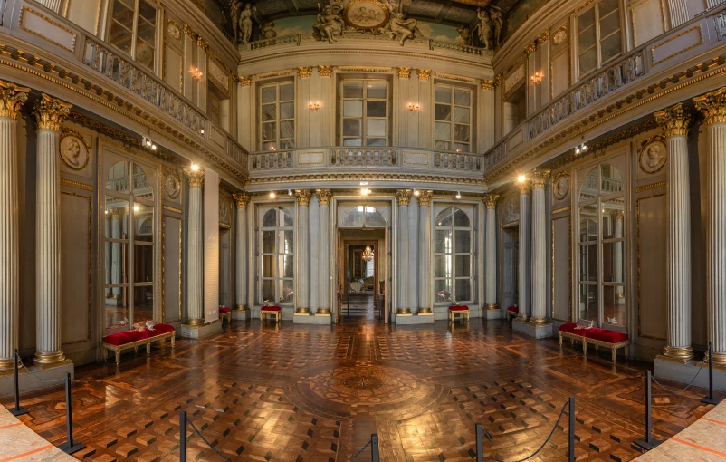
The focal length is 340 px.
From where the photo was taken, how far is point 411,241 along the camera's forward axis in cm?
1063

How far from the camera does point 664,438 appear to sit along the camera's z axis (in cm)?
361

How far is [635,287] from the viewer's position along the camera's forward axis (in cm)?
654

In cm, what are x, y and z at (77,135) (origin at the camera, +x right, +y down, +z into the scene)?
(-502, -168, 607)

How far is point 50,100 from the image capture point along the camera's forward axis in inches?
200

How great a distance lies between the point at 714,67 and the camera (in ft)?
15.9

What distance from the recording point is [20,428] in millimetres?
3762

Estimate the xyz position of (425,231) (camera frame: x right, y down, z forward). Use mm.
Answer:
(1963, 14, 10766)

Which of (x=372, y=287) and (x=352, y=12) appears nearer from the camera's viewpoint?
(x=352, y=12)

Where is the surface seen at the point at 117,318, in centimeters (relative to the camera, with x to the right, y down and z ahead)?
(-486, 173, 682)

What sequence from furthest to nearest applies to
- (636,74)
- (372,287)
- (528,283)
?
(372,287), (528,283), (636,74)

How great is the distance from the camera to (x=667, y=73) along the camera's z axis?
527cm

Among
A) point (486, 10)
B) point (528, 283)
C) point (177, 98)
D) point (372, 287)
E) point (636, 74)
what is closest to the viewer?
point (636, 74)

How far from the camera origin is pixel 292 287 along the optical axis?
10977 millimetres

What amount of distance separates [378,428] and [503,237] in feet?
28.8

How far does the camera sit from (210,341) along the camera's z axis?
8172mm

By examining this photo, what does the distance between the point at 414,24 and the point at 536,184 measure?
6374 millimetres

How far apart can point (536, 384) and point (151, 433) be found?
518 centimetres

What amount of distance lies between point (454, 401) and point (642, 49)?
650 centimetres

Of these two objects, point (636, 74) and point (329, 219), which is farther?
point (329, 219)

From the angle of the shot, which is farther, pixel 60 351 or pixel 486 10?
pixel 486 10

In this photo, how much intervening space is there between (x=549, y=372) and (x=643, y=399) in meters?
1.35

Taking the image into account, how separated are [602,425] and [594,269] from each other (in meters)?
4.52
